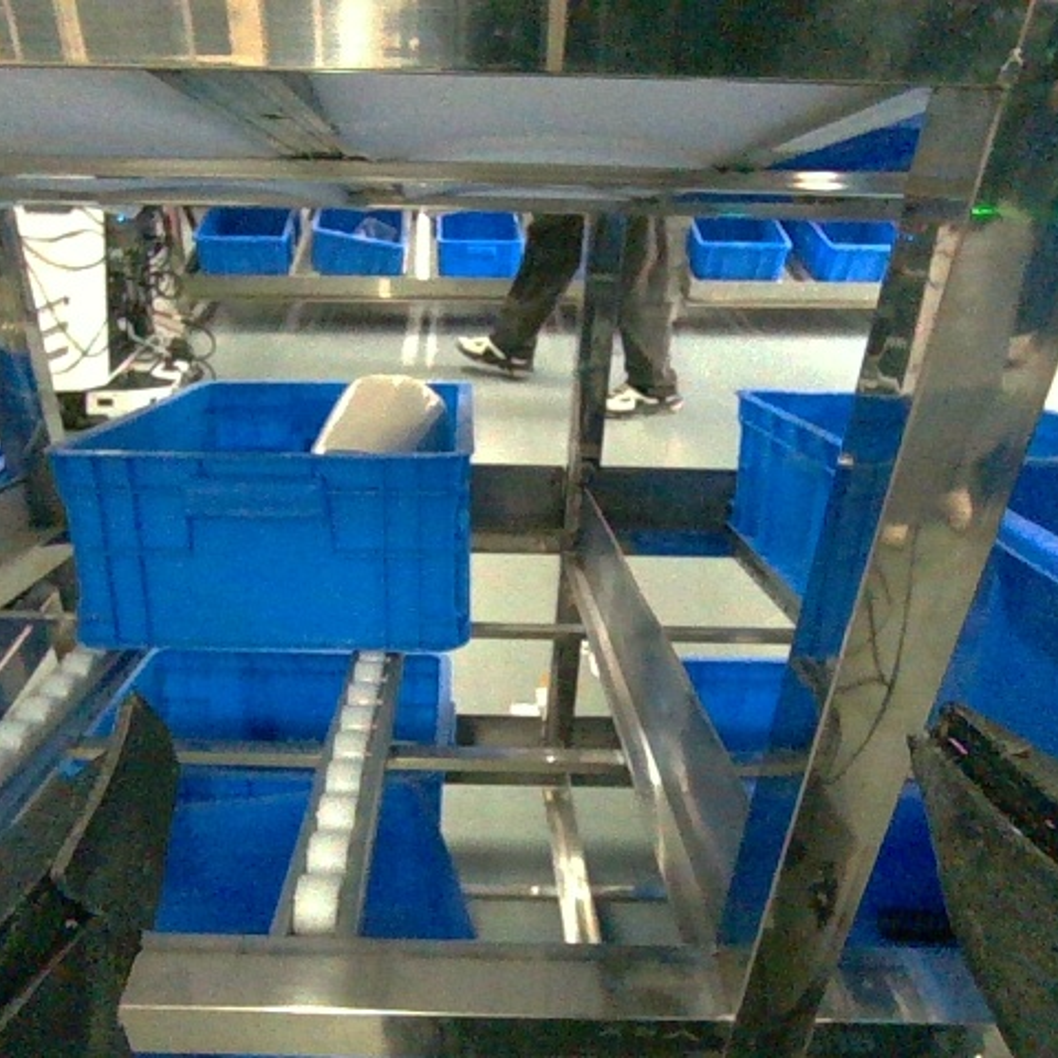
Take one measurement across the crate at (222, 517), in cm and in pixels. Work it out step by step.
Actual size ≈ 30.0 cm
Edge pixels: (69, 517), (468, 517)
Size in pixels = 468 - 69 = 399 px
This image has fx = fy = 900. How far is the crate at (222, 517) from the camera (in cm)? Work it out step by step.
Depth = focal length · actual size / size in pixels = 900 · 30.0 / 399 = 67.7 cm
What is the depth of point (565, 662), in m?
1.185
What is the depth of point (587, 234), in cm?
92.3
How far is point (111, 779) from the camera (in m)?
0.084
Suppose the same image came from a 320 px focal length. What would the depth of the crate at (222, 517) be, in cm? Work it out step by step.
Depth = focal length · actual size / size in pixels = 320 · 30.0 / 399 = 24.1 cm
